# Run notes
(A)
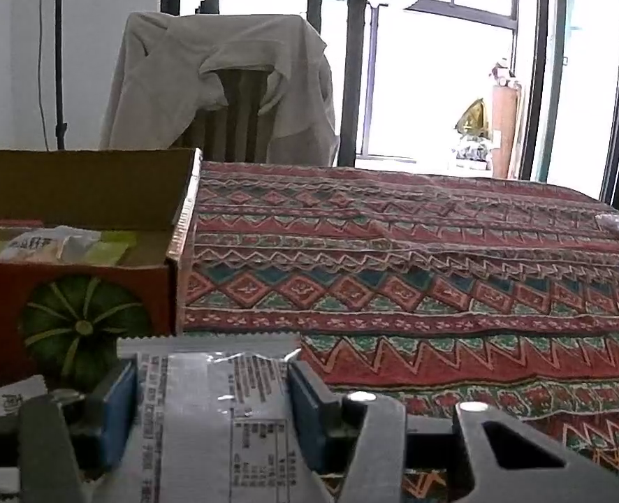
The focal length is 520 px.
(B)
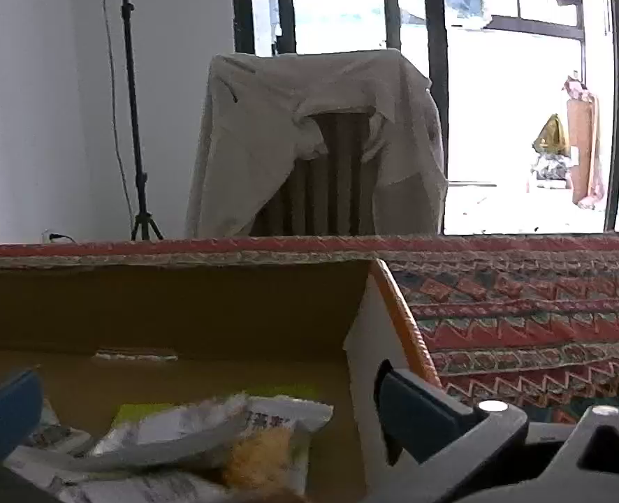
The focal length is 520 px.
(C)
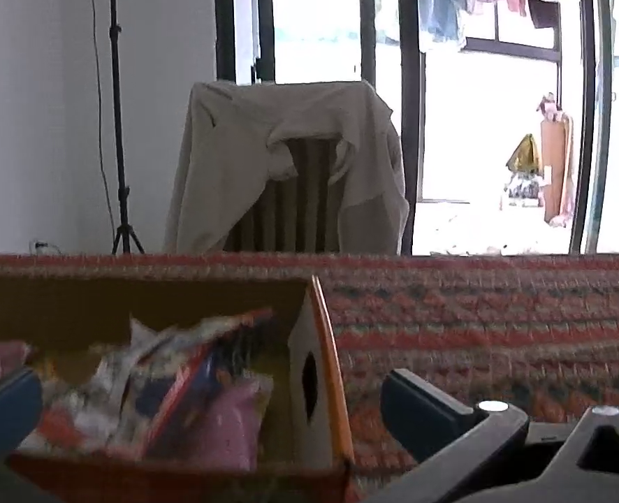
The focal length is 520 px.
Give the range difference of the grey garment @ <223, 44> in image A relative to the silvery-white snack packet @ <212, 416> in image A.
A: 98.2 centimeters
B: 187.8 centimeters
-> A
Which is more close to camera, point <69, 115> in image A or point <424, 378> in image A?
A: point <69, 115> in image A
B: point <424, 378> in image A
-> B
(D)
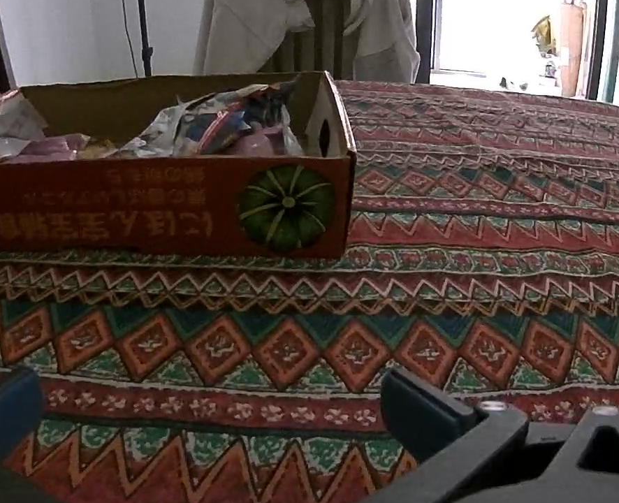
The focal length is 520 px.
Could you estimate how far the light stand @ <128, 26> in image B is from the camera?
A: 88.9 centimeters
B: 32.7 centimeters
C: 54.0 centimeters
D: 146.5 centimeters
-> D
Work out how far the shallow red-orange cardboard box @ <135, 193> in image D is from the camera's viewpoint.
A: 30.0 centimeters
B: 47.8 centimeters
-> A
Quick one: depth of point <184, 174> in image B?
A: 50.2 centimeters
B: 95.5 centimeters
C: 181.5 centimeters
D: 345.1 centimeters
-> C
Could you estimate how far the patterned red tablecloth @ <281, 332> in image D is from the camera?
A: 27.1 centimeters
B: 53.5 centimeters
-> A
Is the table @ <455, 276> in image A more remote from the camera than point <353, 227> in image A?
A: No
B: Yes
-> A
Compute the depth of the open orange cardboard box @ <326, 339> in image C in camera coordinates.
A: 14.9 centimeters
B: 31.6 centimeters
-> B
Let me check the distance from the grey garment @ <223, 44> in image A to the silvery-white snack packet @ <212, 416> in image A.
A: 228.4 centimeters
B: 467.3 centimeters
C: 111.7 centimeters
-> C
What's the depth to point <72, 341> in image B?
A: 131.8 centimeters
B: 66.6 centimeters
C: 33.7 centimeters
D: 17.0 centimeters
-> C
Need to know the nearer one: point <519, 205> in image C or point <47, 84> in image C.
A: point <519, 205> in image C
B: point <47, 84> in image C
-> B
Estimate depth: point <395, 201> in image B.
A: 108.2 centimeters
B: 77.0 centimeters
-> A
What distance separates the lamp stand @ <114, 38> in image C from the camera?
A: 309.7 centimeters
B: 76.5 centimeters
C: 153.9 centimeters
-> C
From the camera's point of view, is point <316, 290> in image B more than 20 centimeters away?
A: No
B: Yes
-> B
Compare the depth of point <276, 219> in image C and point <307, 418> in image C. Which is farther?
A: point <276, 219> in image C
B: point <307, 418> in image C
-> A
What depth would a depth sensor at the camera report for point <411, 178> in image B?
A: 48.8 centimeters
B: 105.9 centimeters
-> B
